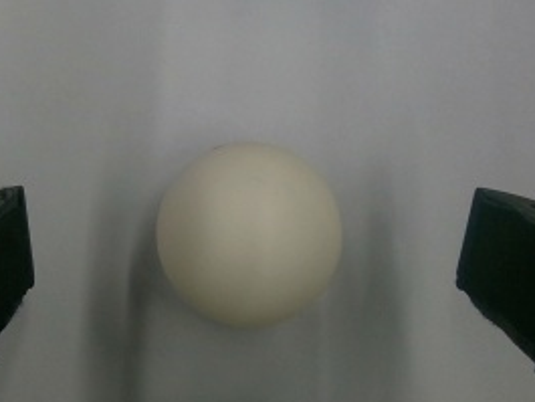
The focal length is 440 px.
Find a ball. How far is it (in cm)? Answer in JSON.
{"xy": [247, 233], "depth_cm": 8.7}
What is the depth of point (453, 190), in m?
0.123
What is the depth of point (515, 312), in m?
0.076
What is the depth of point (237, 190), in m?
0.088
